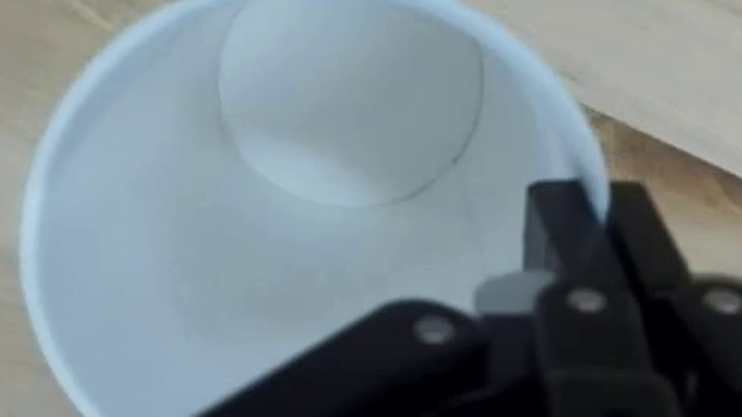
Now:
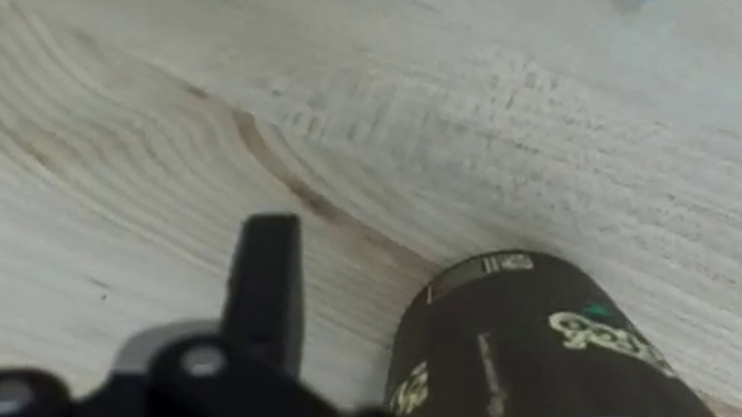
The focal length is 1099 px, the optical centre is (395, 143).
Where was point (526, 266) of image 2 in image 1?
out of view
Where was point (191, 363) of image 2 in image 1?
on the gripper
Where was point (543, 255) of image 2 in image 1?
out of view
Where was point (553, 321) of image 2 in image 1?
out of view
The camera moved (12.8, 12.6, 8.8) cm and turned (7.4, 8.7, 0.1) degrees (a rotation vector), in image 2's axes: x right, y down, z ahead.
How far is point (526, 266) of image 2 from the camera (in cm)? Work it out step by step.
Match in image 1: out of view, so can't triangulate
Depth ≈ 26.5 cm
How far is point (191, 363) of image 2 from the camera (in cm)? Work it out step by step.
Match in image 1: it moves with the camera, so can't triangulate
Depth ≈ 11.4 cm
